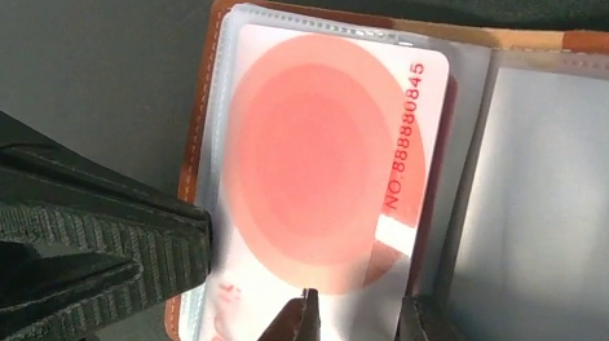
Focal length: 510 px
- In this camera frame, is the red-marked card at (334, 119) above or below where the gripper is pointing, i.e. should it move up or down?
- up
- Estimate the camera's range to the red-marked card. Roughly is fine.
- approximately 10 centimetres
